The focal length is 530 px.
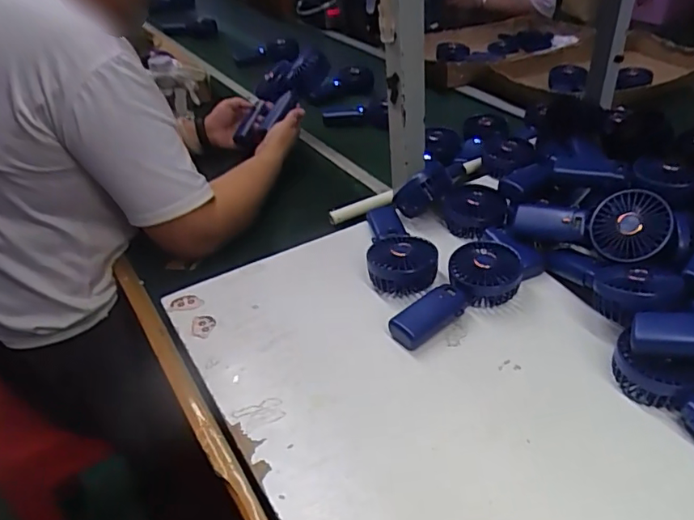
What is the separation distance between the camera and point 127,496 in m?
1.236

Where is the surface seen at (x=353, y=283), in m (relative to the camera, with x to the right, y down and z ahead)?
(0.011, 0.032, 0.684)

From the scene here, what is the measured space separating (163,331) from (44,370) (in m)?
0.396

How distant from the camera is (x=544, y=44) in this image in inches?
62.56

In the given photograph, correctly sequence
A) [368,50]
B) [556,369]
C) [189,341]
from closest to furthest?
1. [556,369]
2. [189,341]
3. [368,50]

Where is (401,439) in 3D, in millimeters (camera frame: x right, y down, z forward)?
(52, 171, 488)

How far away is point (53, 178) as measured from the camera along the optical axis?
72.6 cm

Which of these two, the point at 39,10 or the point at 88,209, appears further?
the point at 88,209

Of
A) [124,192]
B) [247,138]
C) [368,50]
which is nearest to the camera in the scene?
[124,192]

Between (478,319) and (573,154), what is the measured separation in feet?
0.953

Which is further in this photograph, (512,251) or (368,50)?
(368,50)

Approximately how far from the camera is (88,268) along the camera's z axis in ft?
2.650

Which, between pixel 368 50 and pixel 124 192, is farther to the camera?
pixel 368 50

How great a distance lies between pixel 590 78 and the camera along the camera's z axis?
1051 mm

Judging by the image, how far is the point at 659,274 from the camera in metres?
0.543

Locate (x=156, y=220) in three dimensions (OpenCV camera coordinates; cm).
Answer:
(-24.7, -4.9, 74.1)

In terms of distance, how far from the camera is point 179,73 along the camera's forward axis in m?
1.133

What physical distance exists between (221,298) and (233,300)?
1.6 cm

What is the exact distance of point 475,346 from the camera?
1.877 ft

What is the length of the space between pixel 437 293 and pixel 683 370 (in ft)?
0.860

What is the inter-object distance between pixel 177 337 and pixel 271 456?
0.216 meters

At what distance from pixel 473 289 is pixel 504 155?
0.370 m

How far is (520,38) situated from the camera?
5.840 ft
